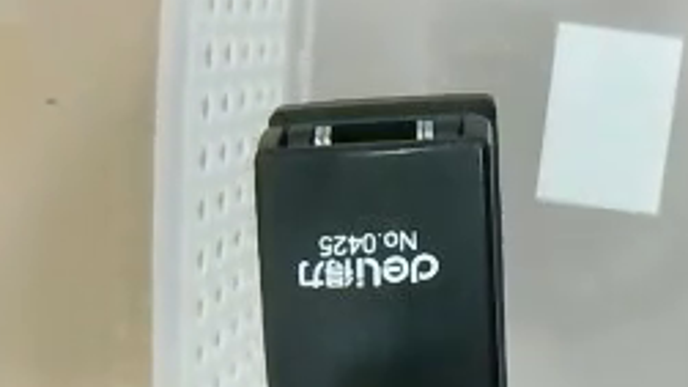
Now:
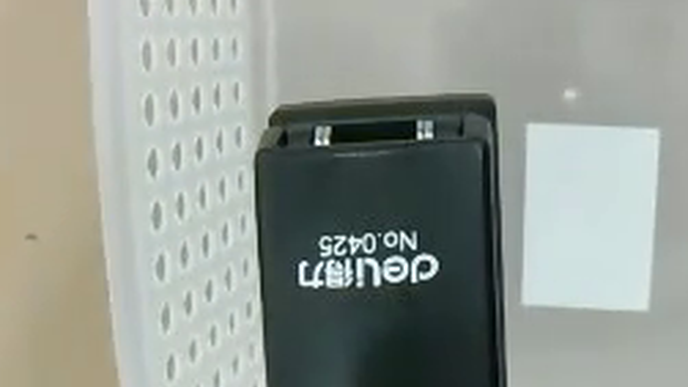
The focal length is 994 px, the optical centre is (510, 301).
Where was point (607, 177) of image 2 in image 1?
[627, 86]
